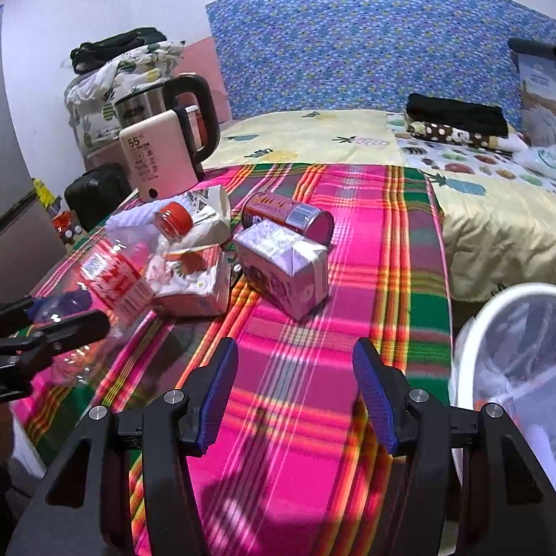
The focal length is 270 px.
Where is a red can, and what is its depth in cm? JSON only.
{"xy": [288, 215], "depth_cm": 23.6}
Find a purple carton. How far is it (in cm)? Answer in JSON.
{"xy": [286, 268], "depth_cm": 17.9}
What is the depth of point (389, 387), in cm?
8.3
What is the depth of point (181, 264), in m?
0.222
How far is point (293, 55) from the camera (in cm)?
101.8
